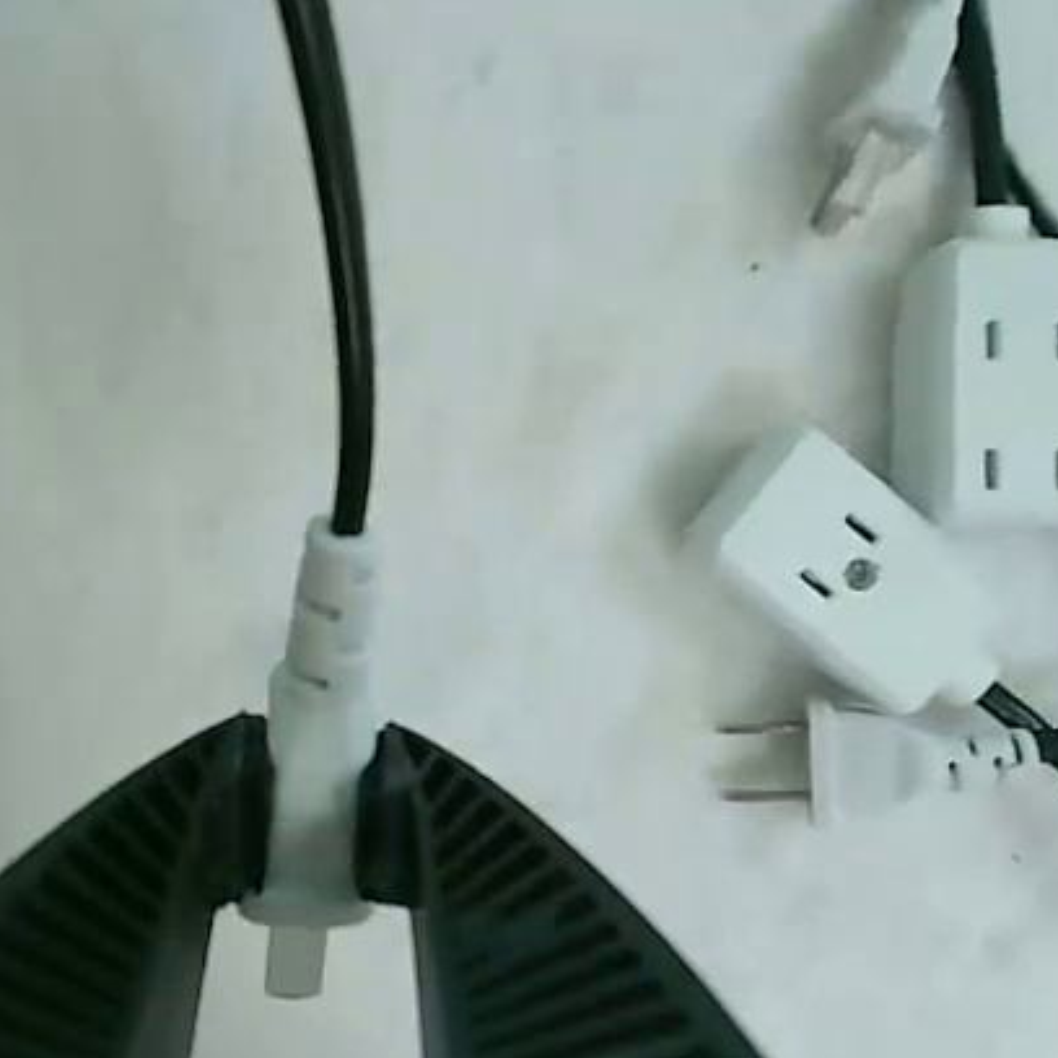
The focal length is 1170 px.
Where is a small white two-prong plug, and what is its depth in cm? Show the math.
Position in the image: (875, 763)
Opposite edges: (875, 817), (886, 717)
Size in the image = sqrt((886 - 875)^2 + (817 - 717)^2) = 101 px
Real size ≈ 1.8 cm
Distance from the camera = focal length * real size / size in the image = 1170 * 1.8 / 101 = 20.9 cm
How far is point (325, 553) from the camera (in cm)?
12.1
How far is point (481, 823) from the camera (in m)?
0.116
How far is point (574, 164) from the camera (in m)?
0.217
